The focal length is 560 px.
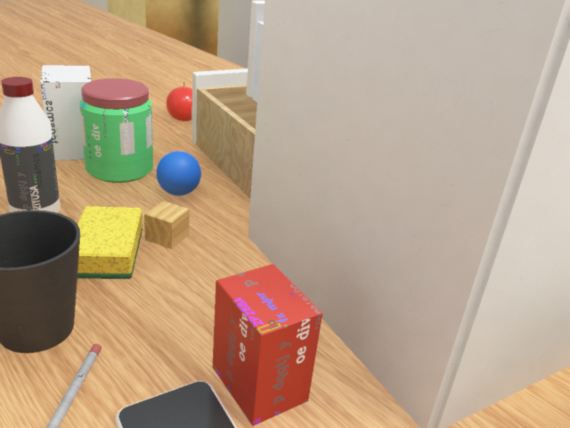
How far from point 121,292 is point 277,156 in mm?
202

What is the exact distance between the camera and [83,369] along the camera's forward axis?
17.69 inches

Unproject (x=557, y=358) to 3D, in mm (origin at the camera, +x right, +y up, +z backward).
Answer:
(238, -127, -494)

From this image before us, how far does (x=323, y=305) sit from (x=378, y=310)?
8.6 centimetres

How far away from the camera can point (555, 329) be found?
460mm

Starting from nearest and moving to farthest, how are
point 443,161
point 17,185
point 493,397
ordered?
1. point 443,161
2. point 493,397
3. point 17,185

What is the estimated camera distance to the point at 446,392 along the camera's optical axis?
16.55 inches

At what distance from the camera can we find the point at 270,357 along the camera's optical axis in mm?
398

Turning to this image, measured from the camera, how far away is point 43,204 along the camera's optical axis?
0.640 m

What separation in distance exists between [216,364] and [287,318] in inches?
3.97

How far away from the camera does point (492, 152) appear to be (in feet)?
1.093

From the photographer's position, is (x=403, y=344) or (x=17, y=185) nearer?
(x=403, y=344)

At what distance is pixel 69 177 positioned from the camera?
741 mm

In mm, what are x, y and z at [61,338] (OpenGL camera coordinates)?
(-191, -106, -481)

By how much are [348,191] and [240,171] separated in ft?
0.879

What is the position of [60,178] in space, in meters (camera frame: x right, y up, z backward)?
(-0.294, 0.046, -0.736)

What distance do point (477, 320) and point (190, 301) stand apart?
276mm

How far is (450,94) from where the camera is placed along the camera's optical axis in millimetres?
354

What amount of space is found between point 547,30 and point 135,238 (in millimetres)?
435

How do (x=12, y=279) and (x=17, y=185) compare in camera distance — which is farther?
(x=17, y=185)

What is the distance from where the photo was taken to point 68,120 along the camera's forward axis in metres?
0.757

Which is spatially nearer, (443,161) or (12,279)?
(443,161)

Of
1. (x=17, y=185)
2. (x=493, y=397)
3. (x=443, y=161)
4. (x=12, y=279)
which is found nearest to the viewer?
(x=443, y=161)
